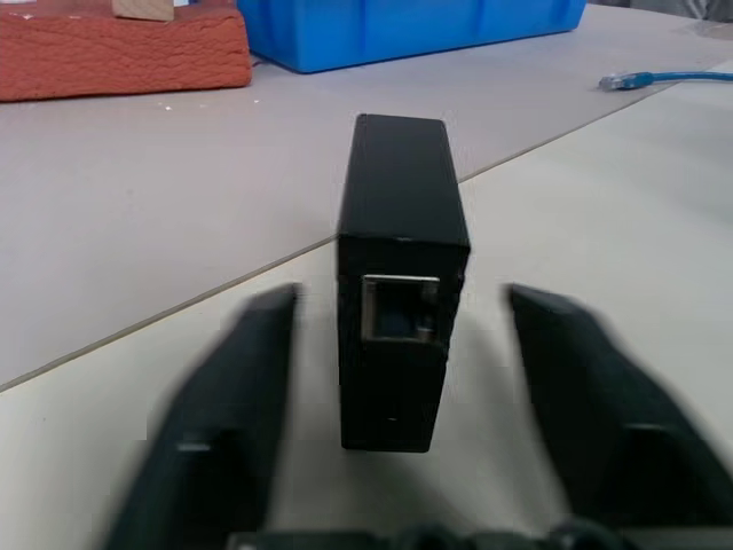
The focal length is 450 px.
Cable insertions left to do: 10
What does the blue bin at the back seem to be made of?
It seems to be made of plastic.

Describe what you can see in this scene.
A black box with a square port on its front stands upright on a pale surface, between two blurry dark gripper fingers. Behind it are a blue plastic bin and a reddish textured block with a small piece of what looks like wood on top. A blue cable with a clear plug lies off to the right.

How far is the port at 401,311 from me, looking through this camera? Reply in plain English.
Estimated at 7.9 centimeters.

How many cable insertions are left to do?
There are 10 cable insertions left to do.

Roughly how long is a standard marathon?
About 42 kilometres

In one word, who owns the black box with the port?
Unknown

